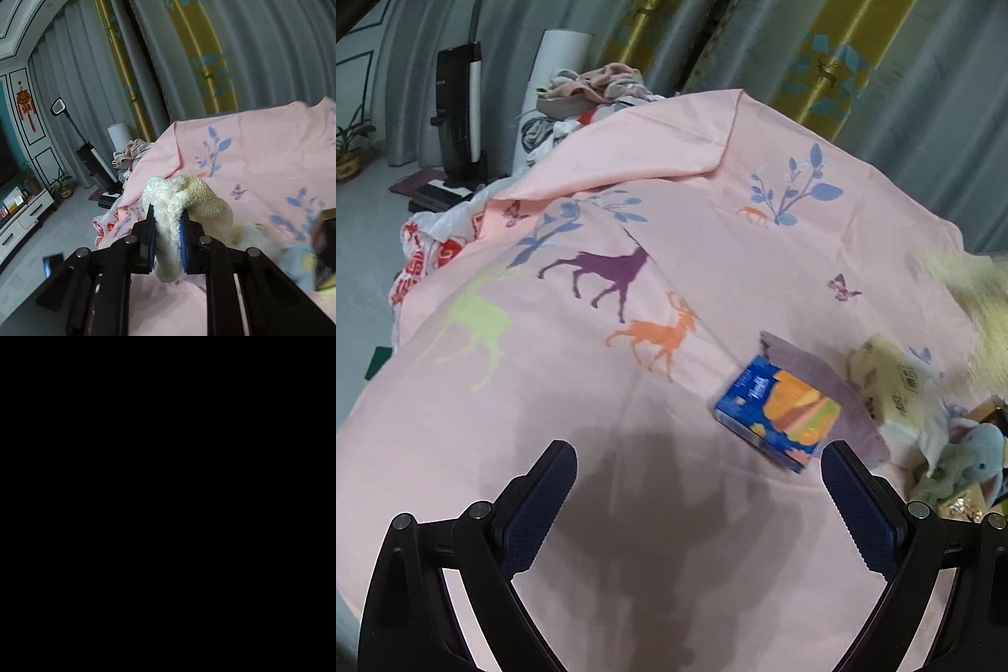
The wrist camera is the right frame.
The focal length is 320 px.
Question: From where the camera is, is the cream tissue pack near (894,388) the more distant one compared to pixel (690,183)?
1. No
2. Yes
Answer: 1

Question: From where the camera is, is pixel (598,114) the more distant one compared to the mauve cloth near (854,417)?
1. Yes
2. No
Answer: 1

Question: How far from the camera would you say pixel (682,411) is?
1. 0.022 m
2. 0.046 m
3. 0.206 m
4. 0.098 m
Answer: 3

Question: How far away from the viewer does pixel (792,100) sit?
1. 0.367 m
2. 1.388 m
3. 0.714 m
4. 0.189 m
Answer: 3

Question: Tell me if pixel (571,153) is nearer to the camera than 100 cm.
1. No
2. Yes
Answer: 2

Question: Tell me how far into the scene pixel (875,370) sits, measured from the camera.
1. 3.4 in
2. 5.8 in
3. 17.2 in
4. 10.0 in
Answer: 4

